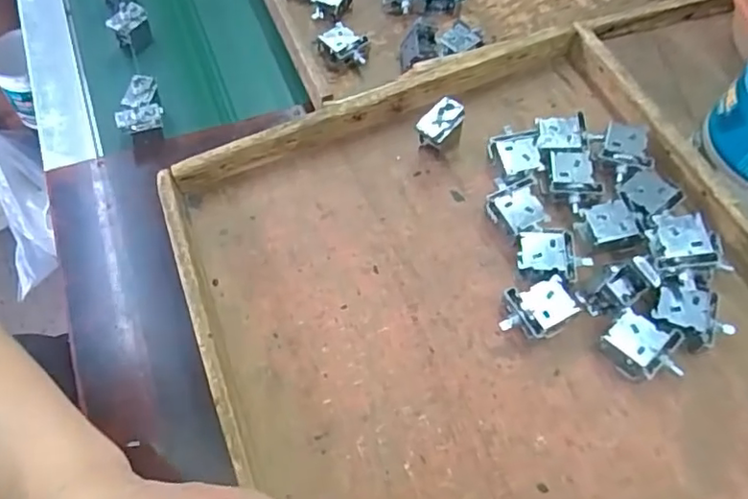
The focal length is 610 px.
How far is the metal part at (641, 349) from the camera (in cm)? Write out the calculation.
Opposite edges: (599, 342), (680, 342)
Real span ≈ 5.6 cm
Apparent span = 680 - 599 = 81 px
Distance = focal length * real span / apparent span = 610 * 5.6 / 81 = 42.2 cm
